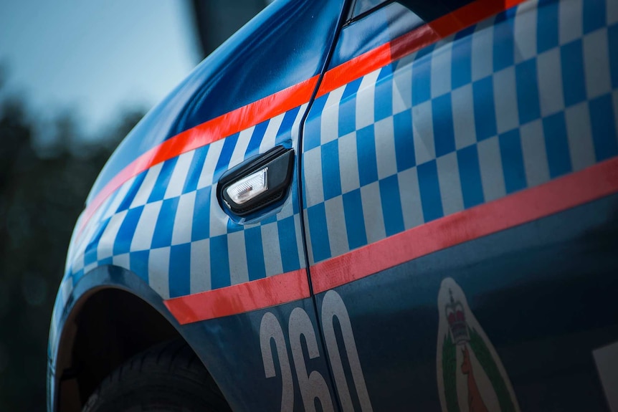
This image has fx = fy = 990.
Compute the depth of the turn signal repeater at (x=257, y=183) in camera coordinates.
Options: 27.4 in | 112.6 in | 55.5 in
55.5 in
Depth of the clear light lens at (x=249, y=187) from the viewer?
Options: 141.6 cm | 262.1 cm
141.6 cm
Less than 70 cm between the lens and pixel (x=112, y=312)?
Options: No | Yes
No
